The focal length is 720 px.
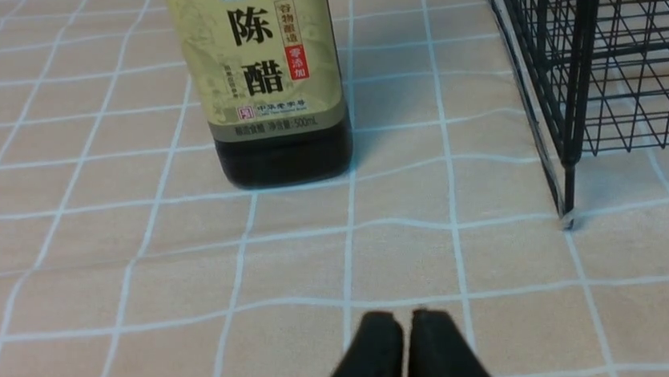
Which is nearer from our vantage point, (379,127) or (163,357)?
(163,357)

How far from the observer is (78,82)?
1.477 ft

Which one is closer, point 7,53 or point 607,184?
point 607,184

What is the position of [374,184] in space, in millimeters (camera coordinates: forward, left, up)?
(347, -19, 2)

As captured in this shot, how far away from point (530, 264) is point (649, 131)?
0.104m

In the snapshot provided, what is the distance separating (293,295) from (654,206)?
0.534 feet

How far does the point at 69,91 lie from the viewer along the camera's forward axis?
442 mm

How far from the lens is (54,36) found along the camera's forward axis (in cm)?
49.6

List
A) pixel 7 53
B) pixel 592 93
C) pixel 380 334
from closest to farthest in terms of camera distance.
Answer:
pixel 380 334 < pixel 592 93 < pixel 7 53

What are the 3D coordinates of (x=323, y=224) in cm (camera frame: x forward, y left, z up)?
(33.1, 0.5, -1.6)

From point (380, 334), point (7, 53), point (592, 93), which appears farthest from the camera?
point (7, 53)

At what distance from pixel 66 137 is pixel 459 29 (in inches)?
9.32

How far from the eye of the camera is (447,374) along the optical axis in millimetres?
91

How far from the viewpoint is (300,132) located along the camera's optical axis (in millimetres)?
335

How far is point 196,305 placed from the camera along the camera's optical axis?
0.305 metres

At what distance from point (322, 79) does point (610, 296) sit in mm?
152

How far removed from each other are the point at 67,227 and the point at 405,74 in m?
0.195

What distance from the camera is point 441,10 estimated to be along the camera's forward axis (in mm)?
464

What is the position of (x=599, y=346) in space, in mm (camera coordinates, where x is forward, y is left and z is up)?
(263, -98, -58)

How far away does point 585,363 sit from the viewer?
0.258m

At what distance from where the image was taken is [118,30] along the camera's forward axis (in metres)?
0.493

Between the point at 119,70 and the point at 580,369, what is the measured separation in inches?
12.81

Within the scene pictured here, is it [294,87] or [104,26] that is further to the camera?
[104,26]
